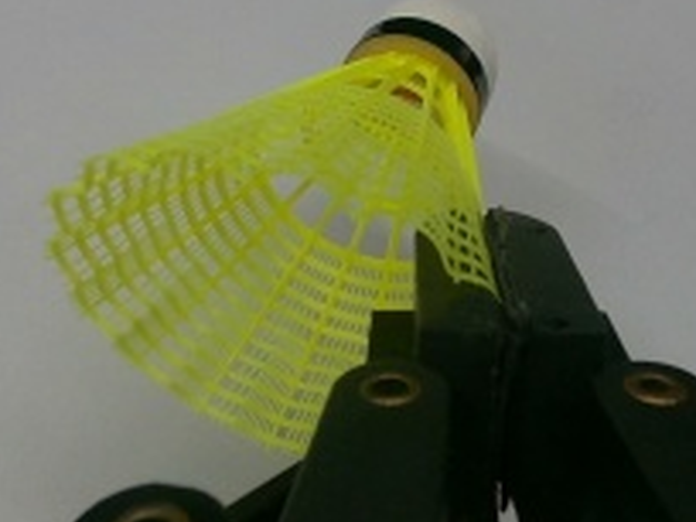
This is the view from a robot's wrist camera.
The estimated depth of the spot at (632, 73) from the camera is twenty-one centimetres.
The estimated depth of the spot at (213, 32) from the camera is twenty-one centimetres.
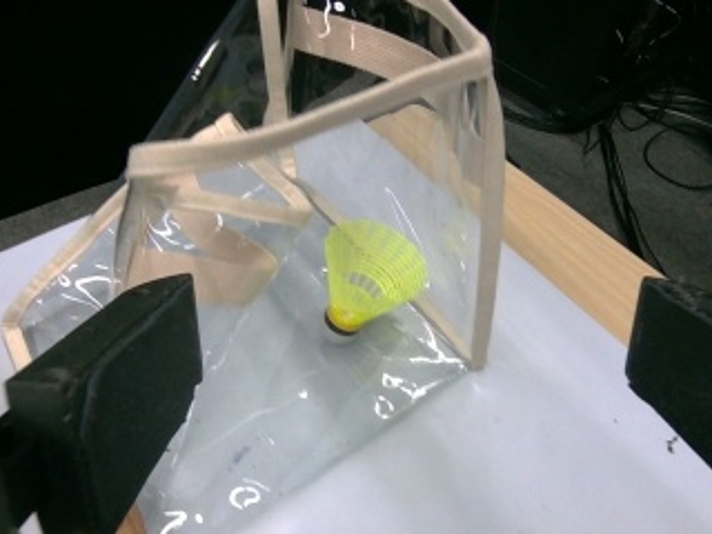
The estimated depth of the spot at (606, 510) from the camera is twenty-six centimetres.
The estimated depth of the spot at (152, 443) from the camera is seven centimetres.
